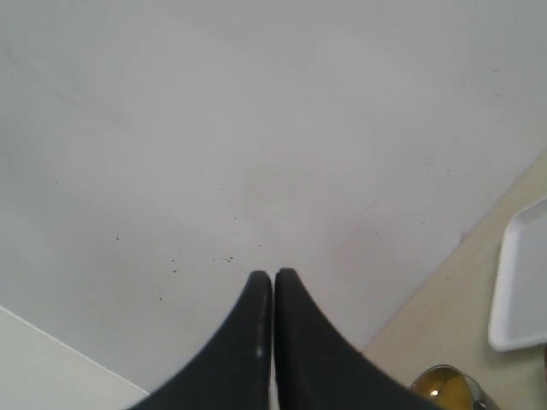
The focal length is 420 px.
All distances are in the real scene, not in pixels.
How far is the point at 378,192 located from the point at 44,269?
70.3 cm

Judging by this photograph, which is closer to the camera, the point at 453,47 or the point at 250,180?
the point at 453,47

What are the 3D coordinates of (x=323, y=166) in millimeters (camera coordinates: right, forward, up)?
(83, 674, 32)

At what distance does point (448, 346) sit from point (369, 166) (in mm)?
272

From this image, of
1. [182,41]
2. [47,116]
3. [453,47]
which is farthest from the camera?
[47,116]

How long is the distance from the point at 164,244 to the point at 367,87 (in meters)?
0.444

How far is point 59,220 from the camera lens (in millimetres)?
818

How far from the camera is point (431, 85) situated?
586 millimetres

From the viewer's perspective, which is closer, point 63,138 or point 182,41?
point 182,41

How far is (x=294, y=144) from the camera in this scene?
660 mm

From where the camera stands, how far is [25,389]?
0.768m

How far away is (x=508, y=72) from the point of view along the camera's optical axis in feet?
1.824

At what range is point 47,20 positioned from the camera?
2.155ft

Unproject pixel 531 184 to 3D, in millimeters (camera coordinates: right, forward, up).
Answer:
(356, 584, 4)

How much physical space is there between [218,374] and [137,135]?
2.216 ft

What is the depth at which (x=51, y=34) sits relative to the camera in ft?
2.182

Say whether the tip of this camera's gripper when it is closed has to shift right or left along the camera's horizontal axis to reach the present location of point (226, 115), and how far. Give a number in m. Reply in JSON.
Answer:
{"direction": "left", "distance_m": 0.070}

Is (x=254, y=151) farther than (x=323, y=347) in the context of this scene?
Yes

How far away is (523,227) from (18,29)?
79.3 centimetres

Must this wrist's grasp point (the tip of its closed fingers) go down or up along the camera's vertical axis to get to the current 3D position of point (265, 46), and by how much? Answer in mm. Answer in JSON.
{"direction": "up", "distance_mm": 231}

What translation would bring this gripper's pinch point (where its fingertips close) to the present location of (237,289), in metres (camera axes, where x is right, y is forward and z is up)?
(-0.062, 0.654, -0.156)

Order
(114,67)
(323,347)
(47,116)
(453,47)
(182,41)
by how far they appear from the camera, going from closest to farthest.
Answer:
(323,347) → (453,47) → (182,41) → (114,67) → (47,116)

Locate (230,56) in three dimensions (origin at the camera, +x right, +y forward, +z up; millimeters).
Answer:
(-60, 612, 189)

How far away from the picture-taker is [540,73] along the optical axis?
0.549m

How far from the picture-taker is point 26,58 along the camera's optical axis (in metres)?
0.692

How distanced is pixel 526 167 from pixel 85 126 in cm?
68.9

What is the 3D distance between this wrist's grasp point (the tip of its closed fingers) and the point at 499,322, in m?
0.457
